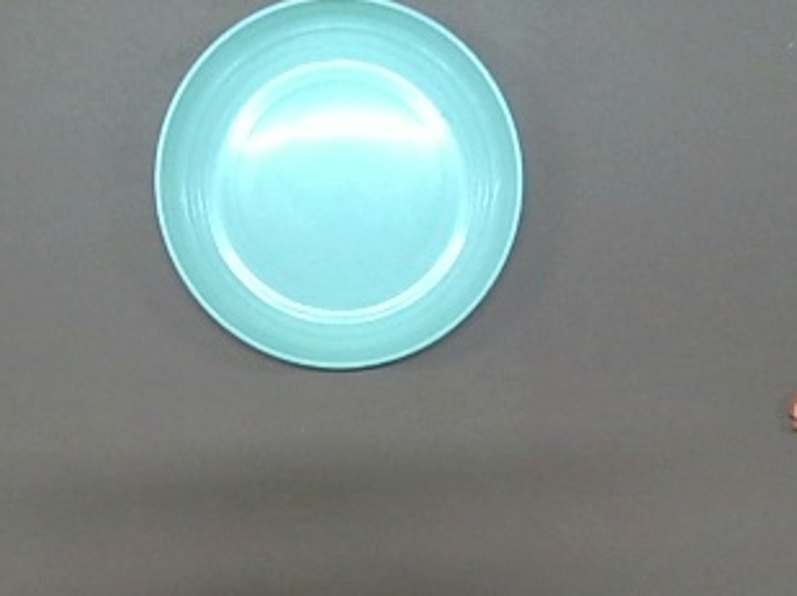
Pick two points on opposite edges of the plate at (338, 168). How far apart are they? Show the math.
Actual span ~ 19.6 cm
Opposite edges: (155, 182), (520, 182)
Span in the image = 520 - 155 = 365 px
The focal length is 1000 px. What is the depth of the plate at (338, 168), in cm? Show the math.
Distance from the camera = focal length * actual span / span in the image = 1000 * 19.6 / 365 = 53.7 cm
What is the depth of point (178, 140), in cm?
53.2
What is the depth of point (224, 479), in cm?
58.3
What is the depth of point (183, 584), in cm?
59.3
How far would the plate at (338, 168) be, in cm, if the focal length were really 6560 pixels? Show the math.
Distance from the camera = focal length * actual span / span in the image = 6560 * 19.6 / 365 = 352.3 cm
